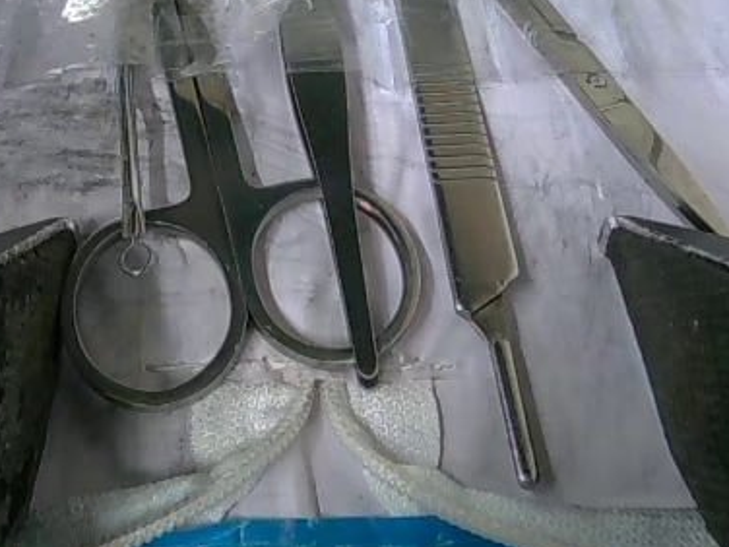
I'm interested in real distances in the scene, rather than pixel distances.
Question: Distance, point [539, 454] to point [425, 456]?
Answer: Around 13 mm.

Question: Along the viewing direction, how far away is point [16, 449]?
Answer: I'd say 78 mm.

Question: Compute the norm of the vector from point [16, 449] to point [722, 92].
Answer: I get 107 mm.

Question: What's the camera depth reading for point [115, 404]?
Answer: Its depth is about 86 mm.

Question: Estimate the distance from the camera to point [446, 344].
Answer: 94 mm or so.

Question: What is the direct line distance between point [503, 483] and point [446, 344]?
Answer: It's about 17 mm.

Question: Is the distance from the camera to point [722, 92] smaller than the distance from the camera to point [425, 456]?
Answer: nope

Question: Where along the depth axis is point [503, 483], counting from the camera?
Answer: Approximately 87 mm.

